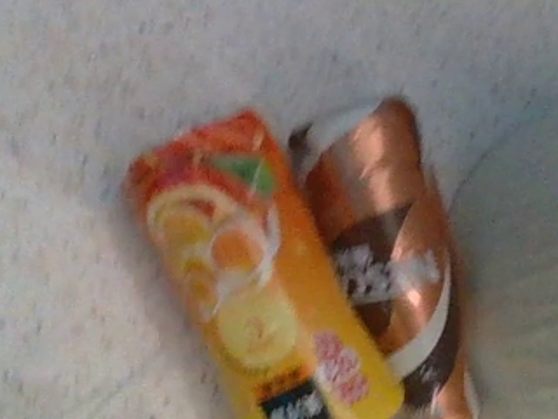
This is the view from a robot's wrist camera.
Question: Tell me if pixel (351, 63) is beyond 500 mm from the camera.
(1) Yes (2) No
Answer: 2

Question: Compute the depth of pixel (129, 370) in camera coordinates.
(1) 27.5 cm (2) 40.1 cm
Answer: 1

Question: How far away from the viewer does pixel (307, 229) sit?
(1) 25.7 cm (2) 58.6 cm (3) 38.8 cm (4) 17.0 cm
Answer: 1

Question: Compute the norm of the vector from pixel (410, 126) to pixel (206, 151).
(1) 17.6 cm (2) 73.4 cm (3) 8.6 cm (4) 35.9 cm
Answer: 3

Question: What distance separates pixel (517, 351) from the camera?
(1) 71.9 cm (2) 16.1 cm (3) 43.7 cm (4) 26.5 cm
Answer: 4

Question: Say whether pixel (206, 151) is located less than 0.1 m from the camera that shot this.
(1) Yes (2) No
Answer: 2

